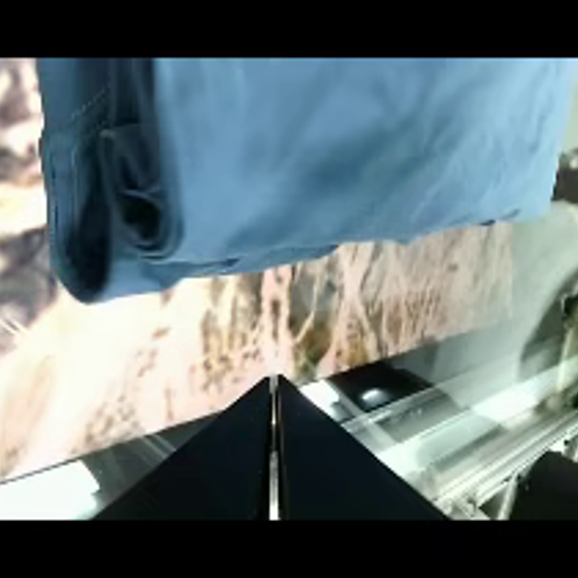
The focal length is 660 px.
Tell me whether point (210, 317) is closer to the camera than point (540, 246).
Yes.
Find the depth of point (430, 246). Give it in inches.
Estimated at 19.2 inches.
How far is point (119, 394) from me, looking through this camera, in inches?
Approximately 13.0 inches.
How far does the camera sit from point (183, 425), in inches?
14.5 inches.
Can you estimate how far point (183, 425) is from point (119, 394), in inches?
Roughly 2.0 inches in a straight line.
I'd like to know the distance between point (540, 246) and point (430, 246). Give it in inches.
Roughly 7.9 inches.
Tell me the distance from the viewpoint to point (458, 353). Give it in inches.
Estimated at 22.7 inches.
